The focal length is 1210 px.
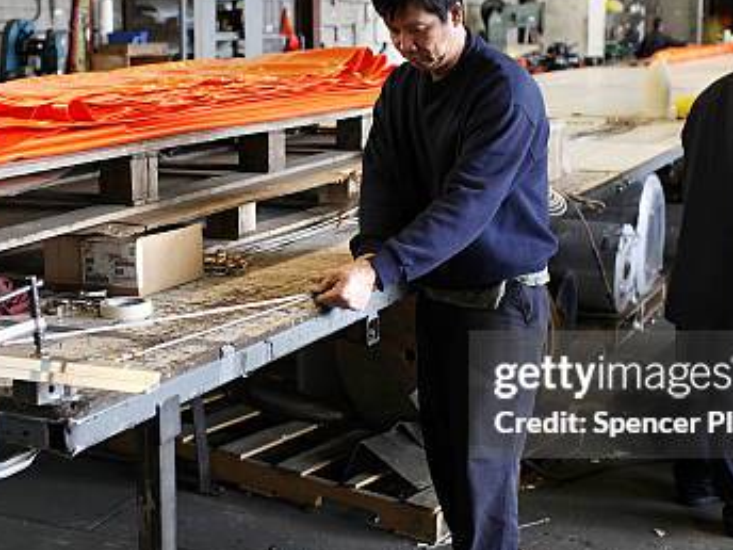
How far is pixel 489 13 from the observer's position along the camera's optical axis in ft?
42.5

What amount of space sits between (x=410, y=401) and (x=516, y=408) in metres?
1.48

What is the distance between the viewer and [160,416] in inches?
86.9

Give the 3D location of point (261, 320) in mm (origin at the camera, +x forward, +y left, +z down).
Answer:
(2609, 228, 99)

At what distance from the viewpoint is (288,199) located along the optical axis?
164 inches

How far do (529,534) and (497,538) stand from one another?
101 centimetres

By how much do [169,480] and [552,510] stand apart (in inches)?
90.9

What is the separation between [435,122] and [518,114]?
0.81ft

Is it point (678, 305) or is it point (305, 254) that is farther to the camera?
point (678, 305)

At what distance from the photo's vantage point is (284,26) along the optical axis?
11265 mm

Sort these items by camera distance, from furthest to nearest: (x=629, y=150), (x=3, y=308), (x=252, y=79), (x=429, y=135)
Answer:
(x=629, y=150) > (x=252, y=79) > (x=429, y=135) > (x=3, y=308)

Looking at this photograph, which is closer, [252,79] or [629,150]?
[252,79]

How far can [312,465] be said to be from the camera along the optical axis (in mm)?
4345

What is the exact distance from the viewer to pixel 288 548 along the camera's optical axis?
396cm

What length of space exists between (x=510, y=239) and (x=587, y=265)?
2.42 metres

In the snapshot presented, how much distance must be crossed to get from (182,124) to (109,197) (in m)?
0.25

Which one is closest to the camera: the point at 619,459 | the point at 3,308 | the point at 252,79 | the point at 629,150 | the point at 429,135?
the point at 3,308

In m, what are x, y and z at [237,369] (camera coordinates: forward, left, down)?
(2.40, 0.26, 0.19)

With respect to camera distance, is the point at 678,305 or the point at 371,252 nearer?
the point at 371,252

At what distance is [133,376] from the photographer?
81.0 inches

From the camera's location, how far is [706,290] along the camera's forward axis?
4063mm

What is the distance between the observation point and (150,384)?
6.80ft

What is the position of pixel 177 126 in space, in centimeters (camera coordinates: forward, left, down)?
(297, 47, -37)
